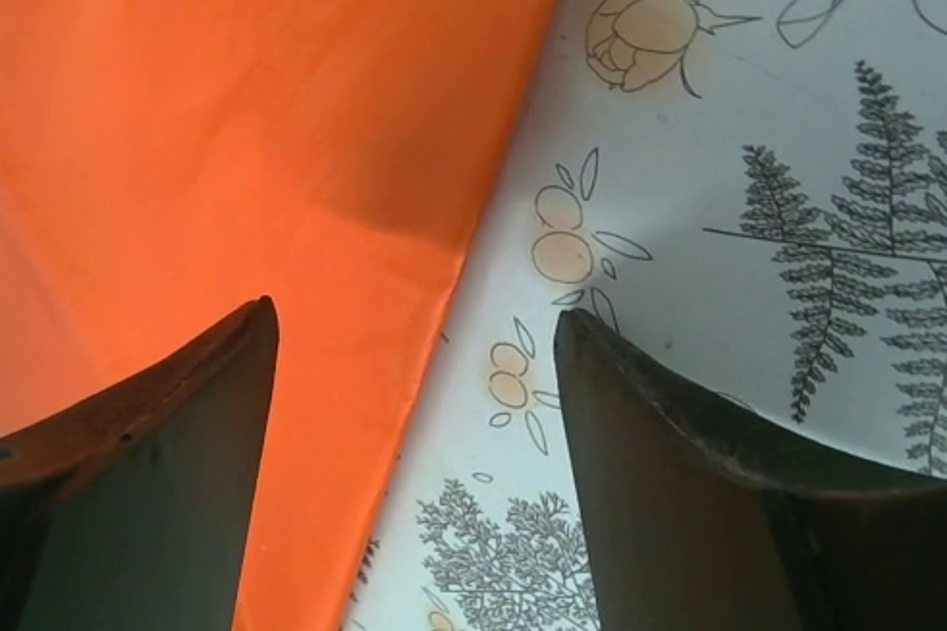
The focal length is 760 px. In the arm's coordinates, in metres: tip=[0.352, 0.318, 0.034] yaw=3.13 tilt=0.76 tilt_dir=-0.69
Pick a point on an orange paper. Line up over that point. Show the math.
Orange paper: at (197, 24)
Going straight down, the gripper lands at: (462, 288)
Error right in the picture: about -0.075 m
Error up in the picture: about 0.048 m
Picture right, in the arm's axes = (cos(yaw), sin(yaw)) = (cos(3.13), sin(3.13)) = (-1.000, 0.012)
Picture up, in the arm's axes = (-sin(yaw), cos(yaw)) = (-0.012, -1.000)
Move = error right * picture right + error up * picture up = -0.075 * (-1.000, 0.012) + 0.048 * (-0.012, -1.000) = (0.074, -0.049) m
Goal = tip + move = (0.352, 0.318) + (0.074, -0.049) = (0.426, 0.269) m
Length of the move = sqrt(0.074^2 + (-0.049)^2) = 0.089 m
Already lined up (within 0.02 m)? 0.089 >= 0.02, so no
